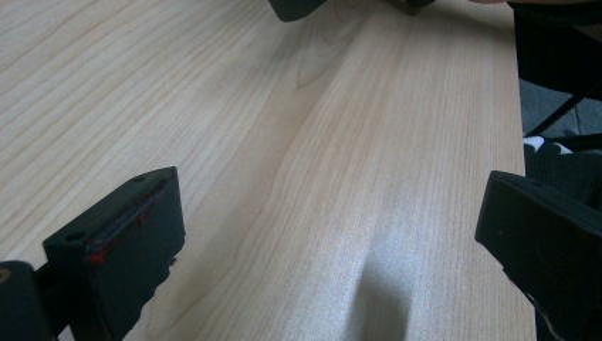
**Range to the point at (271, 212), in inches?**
4.8

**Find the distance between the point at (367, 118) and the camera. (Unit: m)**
0.162

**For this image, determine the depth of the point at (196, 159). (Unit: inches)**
5.1

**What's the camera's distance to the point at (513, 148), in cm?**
16.8

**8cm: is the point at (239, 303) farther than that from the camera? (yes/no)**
yes

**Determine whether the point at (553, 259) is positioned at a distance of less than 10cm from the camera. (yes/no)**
yes

